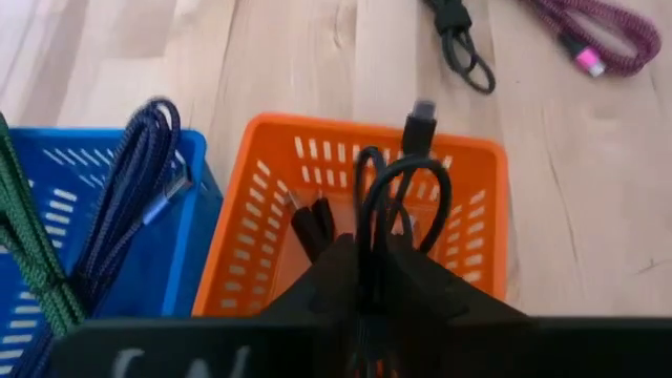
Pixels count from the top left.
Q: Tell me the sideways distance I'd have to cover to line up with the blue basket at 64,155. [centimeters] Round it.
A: left: 15 cm
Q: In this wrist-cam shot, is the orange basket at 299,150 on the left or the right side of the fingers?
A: left
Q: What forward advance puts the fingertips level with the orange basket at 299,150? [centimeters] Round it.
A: about 7 cm
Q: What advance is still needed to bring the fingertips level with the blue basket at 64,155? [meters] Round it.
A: about 0.07 m
